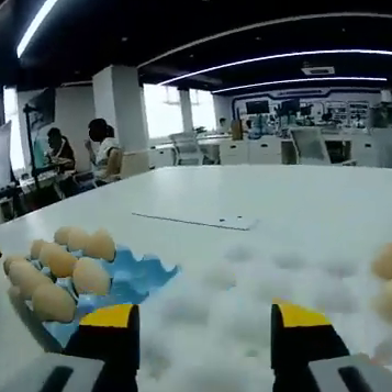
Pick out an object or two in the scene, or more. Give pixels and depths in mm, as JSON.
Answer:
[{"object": "loose eggs", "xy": [389, 260], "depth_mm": 145}, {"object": "tray", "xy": [130, 272], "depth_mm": 225}]

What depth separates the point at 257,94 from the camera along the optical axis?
5.65 metres

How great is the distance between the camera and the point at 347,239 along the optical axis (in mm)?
275

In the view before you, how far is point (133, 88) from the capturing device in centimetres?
426.4

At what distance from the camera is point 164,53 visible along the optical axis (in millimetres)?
3885

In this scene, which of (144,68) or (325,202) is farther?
(144,68)

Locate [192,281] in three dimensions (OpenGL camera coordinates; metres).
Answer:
(-0.003, -0.078, -0.200)

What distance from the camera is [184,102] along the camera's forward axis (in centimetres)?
568.6

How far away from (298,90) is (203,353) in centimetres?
638.5

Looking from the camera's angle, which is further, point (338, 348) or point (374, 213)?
point (374, 213)

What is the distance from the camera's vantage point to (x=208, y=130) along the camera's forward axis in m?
5.75

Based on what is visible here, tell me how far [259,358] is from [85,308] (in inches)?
5.77

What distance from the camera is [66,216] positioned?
0.57 m

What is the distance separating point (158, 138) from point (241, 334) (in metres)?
5.51

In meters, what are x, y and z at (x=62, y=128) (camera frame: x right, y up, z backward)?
(-2.762, 1.390, -4.097)

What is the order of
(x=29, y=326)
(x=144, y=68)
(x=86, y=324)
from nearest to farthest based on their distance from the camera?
(x=86, y=324) < (x=29, y=326) < (x=144, y=68)

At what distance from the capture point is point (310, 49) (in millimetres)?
3582

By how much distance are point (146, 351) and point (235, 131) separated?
3010 millimetres
